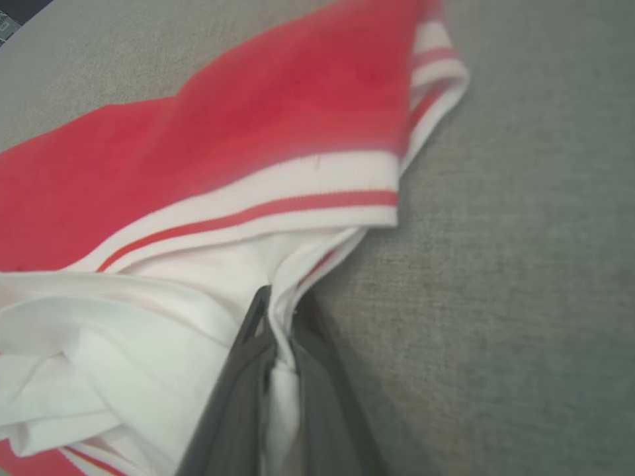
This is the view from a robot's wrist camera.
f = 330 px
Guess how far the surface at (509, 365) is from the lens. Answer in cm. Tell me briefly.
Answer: The surface at (509, 365) sits 7.7 cm from the camera.
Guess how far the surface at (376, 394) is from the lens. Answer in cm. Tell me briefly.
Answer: The surface at (376, 394) sits 8.5 cm from the camera.
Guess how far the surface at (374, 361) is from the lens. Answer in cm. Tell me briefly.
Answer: The surface at (374, 361) sits 8.7 cm from the camera.
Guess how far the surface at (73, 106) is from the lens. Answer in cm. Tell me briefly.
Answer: The surface at (73, 106) sits 21.1 cm from the camera.
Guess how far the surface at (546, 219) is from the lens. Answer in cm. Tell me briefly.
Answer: The surface at (546, 219) sits 8.2 cm from the camera.
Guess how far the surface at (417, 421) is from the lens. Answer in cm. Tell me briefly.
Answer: The surface at (417, 421) sits 8.0 cm from the camera.
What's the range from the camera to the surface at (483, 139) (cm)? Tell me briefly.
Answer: The depth of the surface at (483, 139) is 9.2 cm.
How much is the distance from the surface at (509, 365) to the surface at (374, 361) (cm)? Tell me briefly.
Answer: The estimated distance from the surface at (374, 361) to the surface at (509, 365) is 3.0 cm.
